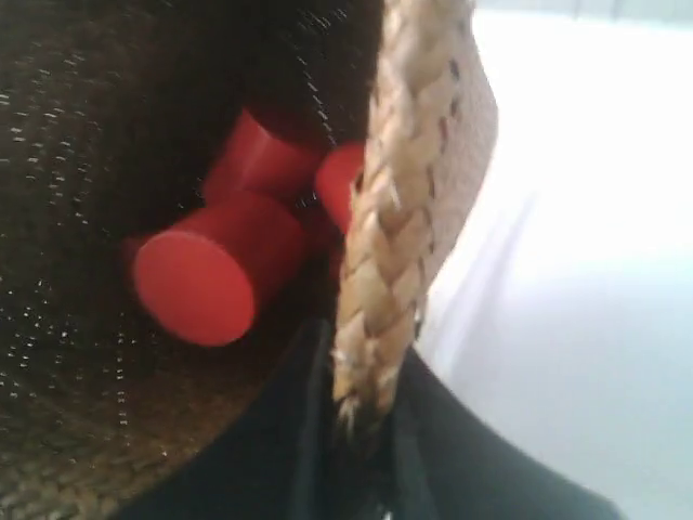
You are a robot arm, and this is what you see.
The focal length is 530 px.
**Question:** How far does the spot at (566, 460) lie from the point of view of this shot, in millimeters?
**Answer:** 321

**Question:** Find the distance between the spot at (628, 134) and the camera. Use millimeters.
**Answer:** 473

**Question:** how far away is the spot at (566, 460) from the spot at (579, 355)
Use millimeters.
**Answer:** 70

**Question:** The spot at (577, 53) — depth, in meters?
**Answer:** 0.56

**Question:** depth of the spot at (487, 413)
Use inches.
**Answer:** 14

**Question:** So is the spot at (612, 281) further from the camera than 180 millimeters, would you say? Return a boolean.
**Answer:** true

